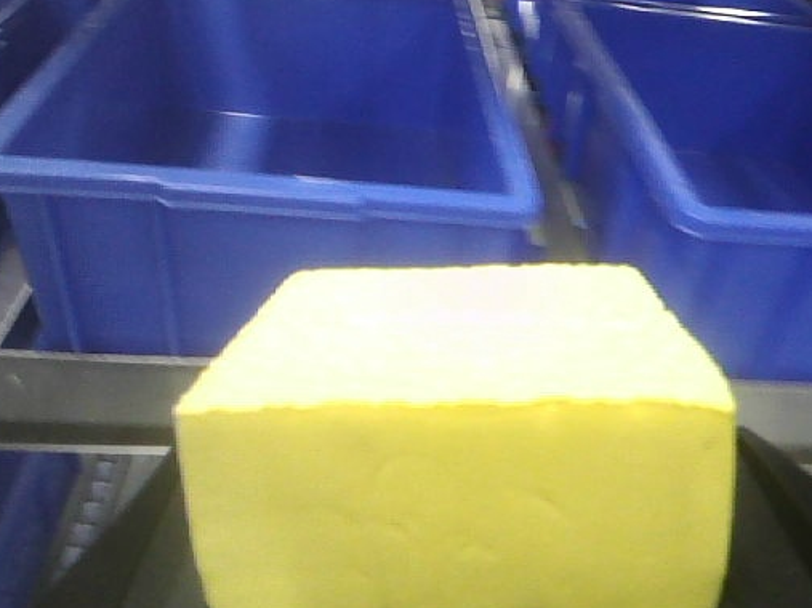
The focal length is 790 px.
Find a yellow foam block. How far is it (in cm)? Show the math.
Pixel: (460, 442)
Opposite edges: (181, 471), (735, 471)
Size in the image = 735 - 181 = 554 px
Physical size ≈ 5.8 cm
Distance = focal length * physical size / size in the image = 790 * 5.8 / 554 = 8.3 cm
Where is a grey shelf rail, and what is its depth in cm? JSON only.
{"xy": [45, 392], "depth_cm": 58.1}
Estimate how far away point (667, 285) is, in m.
0.605
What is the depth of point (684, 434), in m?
0.081
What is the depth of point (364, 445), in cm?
7.9
